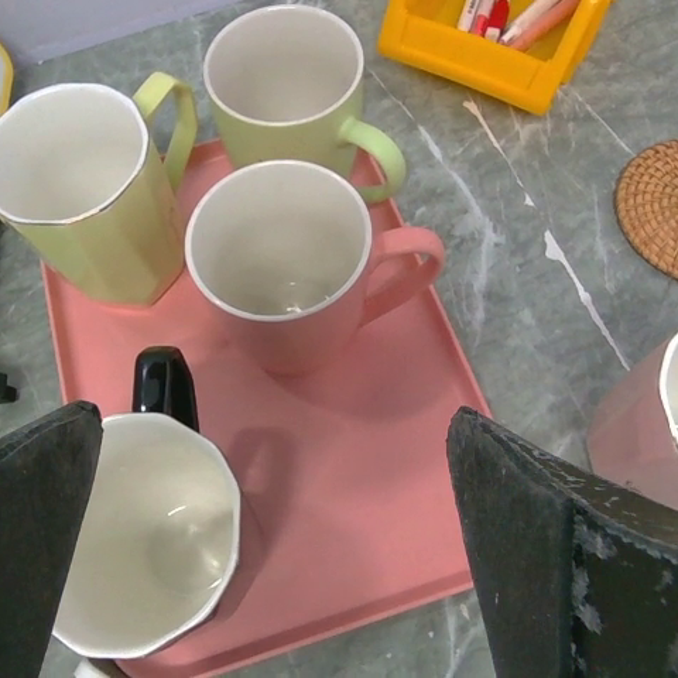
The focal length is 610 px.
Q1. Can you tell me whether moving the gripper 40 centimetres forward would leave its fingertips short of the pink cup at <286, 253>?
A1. No

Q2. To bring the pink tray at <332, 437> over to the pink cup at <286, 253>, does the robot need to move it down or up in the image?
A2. up

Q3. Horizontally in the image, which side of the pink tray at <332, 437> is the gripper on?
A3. left

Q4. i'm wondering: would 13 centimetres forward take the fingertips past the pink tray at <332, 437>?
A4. Yes

